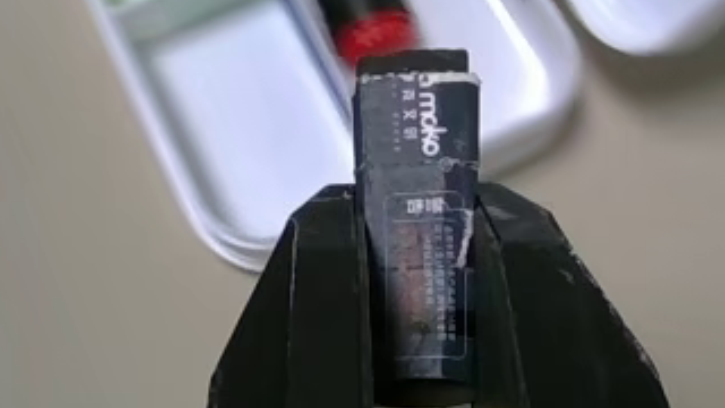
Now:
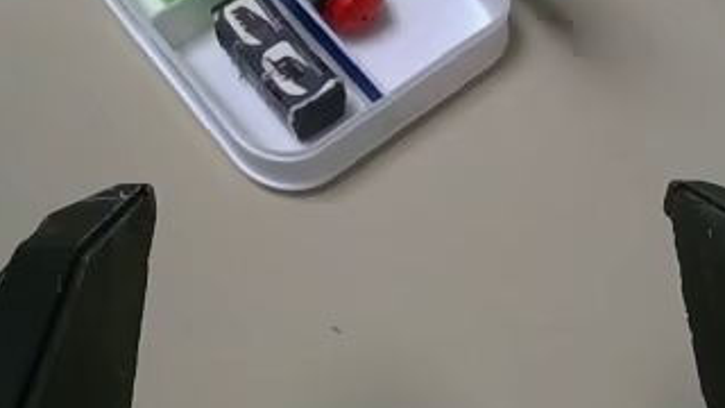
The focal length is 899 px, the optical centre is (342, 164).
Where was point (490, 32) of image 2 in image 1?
[540, 118]
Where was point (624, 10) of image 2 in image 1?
[715, 112]
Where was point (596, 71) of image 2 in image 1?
[663, 188]
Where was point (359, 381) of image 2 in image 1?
out of view
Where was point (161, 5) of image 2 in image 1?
out of view
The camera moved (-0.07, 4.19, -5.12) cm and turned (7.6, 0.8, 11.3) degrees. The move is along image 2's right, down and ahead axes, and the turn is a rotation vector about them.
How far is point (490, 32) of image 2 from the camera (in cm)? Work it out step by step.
Match in image 1: (540, 118)
Lens distortion: small
Without the rotation = (540, 118) rotated by (-7.6, -0.8, -11.3) degrees = (526, 200)
Disparity in y = 200 - 32 = 168 px
Pixels from centre = 200 - 164 = 36 px
Depth = (focal length * move down - pixels from centre * move ahead) / disparity = (899 * 4.19 - 36 * (-5.12)) / 168 = (3766.81 - (-184.32)) / 168 = 3951.13 / 168 = 23.5 cm
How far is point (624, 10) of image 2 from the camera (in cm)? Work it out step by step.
Match in image 1: (715, 112)
Lens distortion: small
Without the rotation = (715, 112) rotated by (-7.6, -0.8, -11.3) degrees = (693, 160)
Disparity in y = 160 - 10 = 150 px
Pixels from centre = 160 - 164 = -4 px
Depth = (focal length * move down - pixels from centre * move ahead) / disparity = (899 * 4.19 - (-4) * (-5.12)) / 150 = (3766.81 - 20.48) / 150 = 3746.33 / 150 = 25.0 cm
